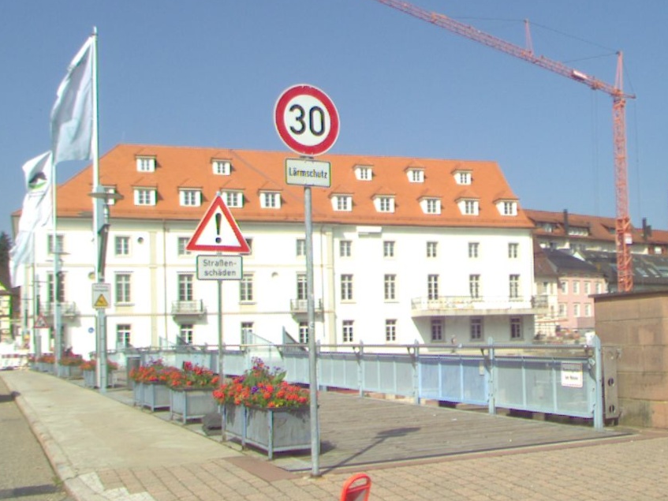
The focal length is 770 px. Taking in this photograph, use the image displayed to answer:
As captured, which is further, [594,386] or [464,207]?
[464,207]

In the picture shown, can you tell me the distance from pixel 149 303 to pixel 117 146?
1490cm

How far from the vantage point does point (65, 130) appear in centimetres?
1972

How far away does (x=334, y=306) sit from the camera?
6272cm

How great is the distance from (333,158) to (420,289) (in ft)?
190

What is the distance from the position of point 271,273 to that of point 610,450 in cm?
5454

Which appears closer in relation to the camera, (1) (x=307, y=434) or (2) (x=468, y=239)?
(1) (x=307, y=434)

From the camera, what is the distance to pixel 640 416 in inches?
355

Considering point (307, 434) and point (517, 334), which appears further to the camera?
point (517, 334)

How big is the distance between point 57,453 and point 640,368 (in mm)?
6829

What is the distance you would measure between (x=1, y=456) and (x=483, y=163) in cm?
6841

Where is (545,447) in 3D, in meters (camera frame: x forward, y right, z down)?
(7.81, 2.21, 1.97)

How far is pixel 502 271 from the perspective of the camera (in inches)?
2606

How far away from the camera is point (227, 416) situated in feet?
29.8

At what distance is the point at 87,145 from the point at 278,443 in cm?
1405

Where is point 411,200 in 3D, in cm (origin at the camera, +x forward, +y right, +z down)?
(6763, 686, -414)

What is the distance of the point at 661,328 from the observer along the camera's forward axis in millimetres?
8790

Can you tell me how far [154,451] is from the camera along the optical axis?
28.0ft

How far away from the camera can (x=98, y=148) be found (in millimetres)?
19898

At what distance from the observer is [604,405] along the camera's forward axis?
9.48m

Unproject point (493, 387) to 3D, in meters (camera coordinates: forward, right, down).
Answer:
(11.14, 2.35, 1.94)

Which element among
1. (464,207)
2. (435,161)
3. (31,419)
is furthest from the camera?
(435,161)

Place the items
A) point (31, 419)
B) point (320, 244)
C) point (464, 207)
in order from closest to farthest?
point (31, 419) < point (320, 244) < point (464, 207)
